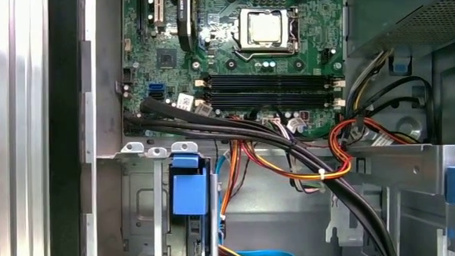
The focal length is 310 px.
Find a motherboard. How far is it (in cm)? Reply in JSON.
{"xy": [224, 42], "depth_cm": 34.0}
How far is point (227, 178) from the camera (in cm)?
35.8
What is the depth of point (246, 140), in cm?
28.1
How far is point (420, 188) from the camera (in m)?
0.221
